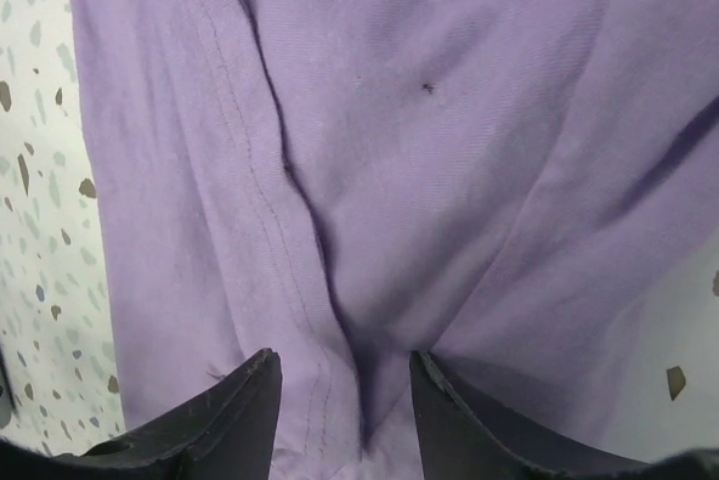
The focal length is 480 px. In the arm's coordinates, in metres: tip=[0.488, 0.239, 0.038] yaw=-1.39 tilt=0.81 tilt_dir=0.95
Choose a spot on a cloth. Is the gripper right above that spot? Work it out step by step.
Cloth: pixel (343, 185)
Going straight down, the gripper lands at: (353, 351)
Error right in the picture ~ -0.006 m
Error up in the picture ~ 0.051 m
Picture right, in the arm's axes = (cos(yaw), sin(yaw)) = (cos(-1.39), sin(-1.39)) = (0.180, -0.984)
Picture up, in the arm's axes = (-sin(yaw), cos(yaw)) = (0.984, 0.180)
Move = error right * picture right + error up * picture up = -0.006 * (0.180, -0.984) + 0.051 * (0.984, 0.180) = (0.049, 0.015) m
Goal = tip + move = (0.488, 0.239) + (0.049, 0.015) = (0.537, 0.254) m
Length of the move = sqrt(0.049**2 + 0.015**2) = 0.051 m
Lined up (within 0.02 m)? 0.051 >= 0.02, so no
